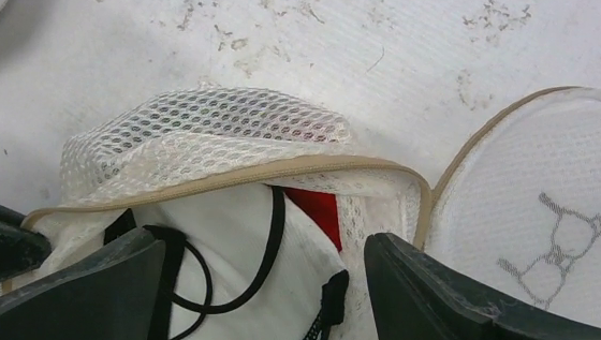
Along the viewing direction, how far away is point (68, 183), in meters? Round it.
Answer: 0.19m
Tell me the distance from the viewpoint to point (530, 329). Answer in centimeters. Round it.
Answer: 7cm
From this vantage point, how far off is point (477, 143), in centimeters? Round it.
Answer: 27cm
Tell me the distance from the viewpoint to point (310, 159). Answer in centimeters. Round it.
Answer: 16cm
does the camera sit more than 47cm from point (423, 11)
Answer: no
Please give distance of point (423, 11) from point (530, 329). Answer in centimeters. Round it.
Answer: 25cm
